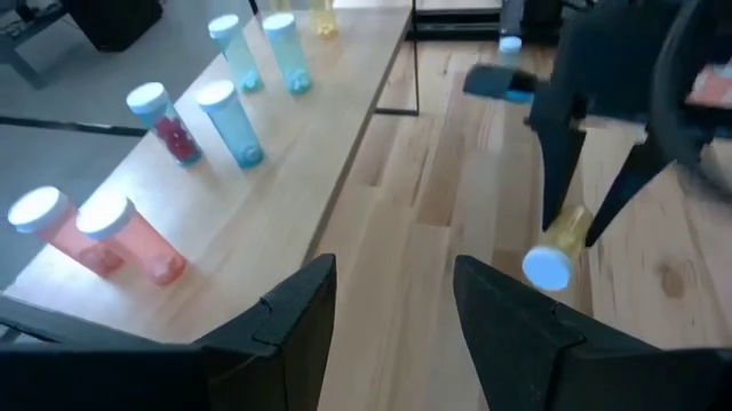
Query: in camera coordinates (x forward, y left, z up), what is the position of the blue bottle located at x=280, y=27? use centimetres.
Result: (28.8, 6.9, 14.2)
